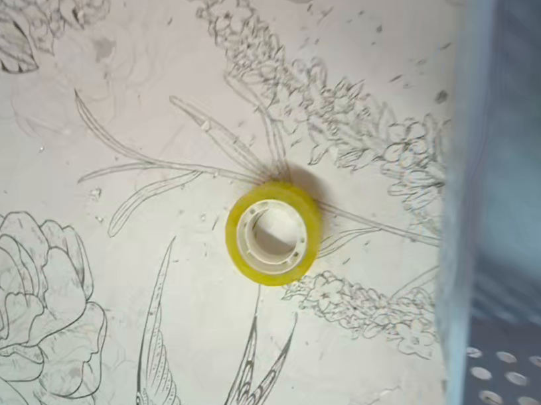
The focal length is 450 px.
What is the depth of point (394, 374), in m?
0.24
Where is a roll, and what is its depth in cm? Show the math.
Position in the image: (272, 224)
Edges: (225, 234), (321, 234)
Span in the image = 321 - 225 = 96 px
Physical span ≈ 4.9 cm
Depth = focal length × physical span / span in the image = 450 × 4.9 / 96 = 23.0 cm
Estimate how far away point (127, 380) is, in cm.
27.2
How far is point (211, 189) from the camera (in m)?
0.24
